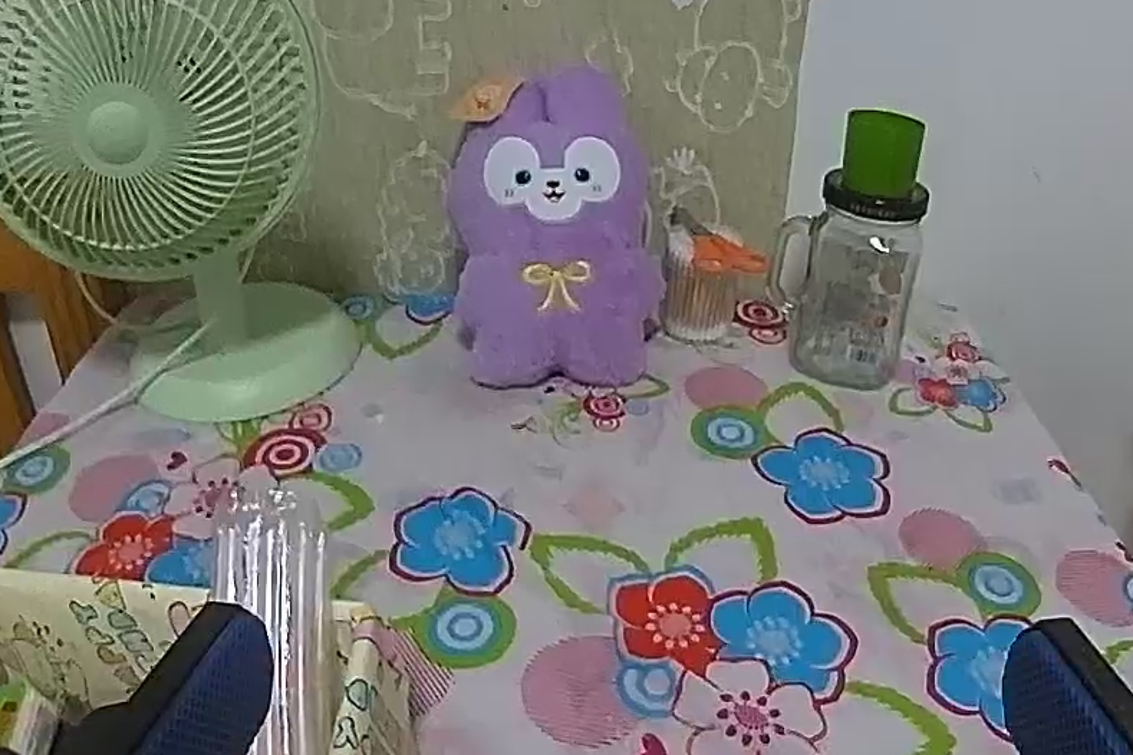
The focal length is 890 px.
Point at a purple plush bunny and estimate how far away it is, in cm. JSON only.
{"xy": [552, 247], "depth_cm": 56.6}
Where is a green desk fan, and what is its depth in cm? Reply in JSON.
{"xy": [142, 132], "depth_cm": 39.3}
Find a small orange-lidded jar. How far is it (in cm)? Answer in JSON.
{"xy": [710, 283], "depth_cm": 62.9}
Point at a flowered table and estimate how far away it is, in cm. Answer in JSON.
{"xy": [738, 505], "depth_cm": 49.6}
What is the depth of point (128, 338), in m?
0.613
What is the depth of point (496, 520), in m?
0.475
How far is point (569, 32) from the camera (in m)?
0.614
